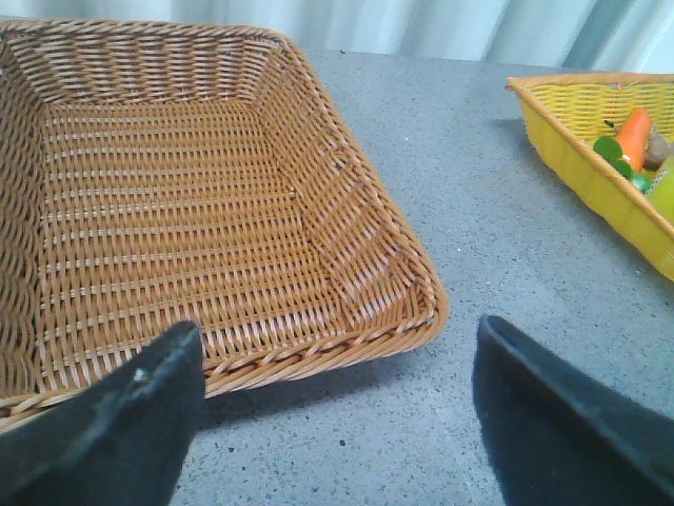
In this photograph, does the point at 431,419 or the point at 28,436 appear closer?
the point at 28,436

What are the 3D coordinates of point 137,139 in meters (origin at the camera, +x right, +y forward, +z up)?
(-0.153, 0.398, 0.070)

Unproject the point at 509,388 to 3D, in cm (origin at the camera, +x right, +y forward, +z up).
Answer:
(3.1, 9.5, -2.8)

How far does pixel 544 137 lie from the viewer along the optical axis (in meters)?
0.495

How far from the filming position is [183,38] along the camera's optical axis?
1.416 ft

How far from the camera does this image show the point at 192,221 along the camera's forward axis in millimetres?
351

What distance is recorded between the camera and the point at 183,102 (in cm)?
44.7

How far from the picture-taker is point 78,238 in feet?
1.047

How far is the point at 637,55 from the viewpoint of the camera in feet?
2.468

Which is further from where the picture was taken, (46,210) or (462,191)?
(462,191)

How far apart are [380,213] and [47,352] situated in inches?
7.67

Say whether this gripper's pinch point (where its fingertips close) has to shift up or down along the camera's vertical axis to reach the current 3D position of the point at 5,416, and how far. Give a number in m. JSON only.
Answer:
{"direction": "down", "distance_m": 0.033}

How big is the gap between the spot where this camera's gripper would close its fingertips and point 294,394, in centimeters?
18.4

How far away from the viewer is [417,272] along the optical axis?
0.287m

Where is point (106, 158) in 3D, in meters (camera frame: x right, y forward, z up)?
(-0.166, 0.377, 0.053)

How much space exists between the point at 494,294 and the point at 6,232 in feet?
1.030

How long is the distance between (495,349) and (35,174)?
337 millimetres

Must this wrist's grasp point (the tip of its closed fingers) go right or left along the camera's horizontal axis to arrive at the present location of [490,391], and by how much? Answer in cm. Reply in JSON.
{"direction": "right", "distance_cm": 3.1}

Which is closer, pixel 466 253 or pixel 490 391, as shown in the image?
pixel 490 391

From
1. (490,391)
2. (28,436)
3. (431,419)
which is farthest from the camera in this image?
(431,419)

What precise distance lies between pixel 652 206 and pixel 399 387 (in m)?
0.247

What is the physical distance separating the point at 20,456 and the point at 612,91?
0.603m

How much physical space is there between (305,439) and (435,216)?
0.729 feet

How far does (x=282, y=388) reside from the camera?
291 mm

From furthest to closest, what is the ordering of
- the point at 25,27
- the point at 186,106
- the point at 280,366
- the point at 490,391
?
the point at 186,106 > the point at 25,27 > the point at 280,366 > the point at 490,391

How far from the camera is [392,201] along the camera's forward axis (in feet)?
1.066

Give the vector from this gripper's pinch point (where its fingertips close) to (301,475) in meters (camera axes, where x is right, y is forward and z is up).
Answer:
(-0.018, 0.145, -0.089)
